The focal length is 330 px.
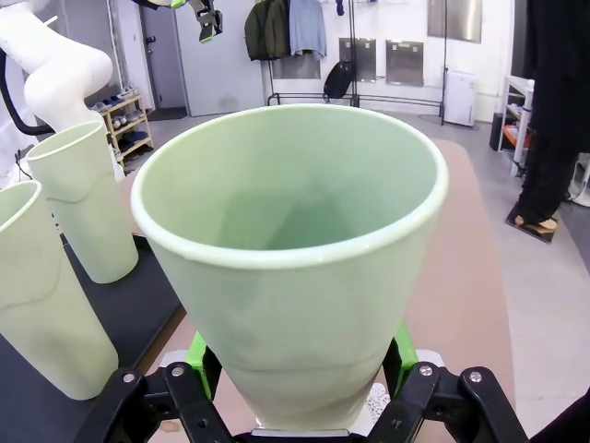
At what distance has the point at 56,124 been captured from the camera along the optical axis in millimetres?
528

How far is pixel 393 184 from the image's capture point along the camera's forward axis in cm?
10.2

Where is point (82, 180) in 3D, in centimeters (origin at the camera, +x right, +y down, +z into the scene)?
(-19.1, -4.6, 25.4)

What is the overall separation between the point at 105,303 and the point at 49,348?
0.430ft

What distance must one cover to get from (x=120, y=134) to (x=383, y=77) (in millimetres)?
2906

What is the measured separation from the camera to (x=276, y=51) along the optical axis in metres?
3.334

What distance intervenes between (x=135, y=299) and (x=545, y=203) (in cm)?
208.0

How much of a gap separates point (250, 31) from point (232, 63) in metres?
0.558

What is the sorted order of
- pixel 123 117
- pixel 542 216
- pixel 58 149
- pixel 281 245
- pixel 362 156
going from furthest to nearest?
pixel 123 117 → pixel 542 216 → pixel 58 149 → pixel 281 245 → pixel 362 156

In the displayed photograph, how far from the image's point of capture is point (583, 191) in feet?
6.168

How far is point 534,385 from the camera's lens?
0.963m

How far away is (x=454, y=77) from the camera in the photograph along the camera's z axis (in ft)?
9.918

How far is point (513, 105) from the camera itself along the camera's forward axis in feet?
7.599

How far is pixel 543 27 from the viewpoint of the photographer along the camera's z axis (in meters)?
1.127

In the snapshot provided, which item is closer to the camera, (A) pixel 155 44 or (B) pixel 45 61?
(B) pixel 45 61

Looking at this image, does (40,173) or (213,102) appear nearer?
(40,173)

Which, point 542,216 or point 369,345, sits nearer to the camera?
point 369,345

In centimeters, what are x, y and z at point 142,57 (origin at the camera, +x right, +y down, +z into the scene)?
(-216.0, -243.7, 389.5)

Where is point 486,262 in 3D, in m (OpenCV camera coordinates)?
(0.198, 0.032, 0.310)

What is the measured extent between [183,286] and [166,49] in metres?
4.939

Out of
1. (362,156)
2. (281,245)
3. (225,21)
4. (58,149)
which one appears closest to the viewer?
(362,156)

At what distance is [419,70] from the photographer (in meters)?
3.281

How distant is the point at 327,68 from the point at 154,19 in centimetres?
252.2
